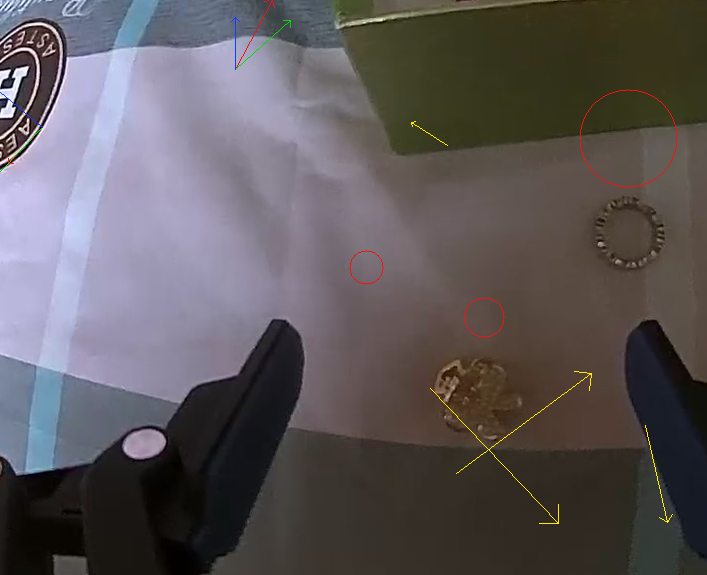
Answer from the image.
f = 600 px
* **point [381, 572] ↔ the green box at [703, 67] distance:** 17 cm
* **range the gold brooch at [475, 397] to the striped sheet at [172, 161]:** 13 cm
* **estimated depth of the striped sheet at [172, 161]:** 21 cm
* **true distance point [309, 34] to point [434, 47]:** 9 cm
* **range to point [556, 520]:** 15 cm
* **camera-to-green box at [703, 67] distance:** 13 cm
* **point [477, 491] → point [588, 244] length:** 8 cm
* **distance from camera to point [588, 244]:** 17 cm
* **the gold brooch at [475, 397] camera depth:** 17 cm
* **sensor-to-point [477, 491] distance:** 16 cm
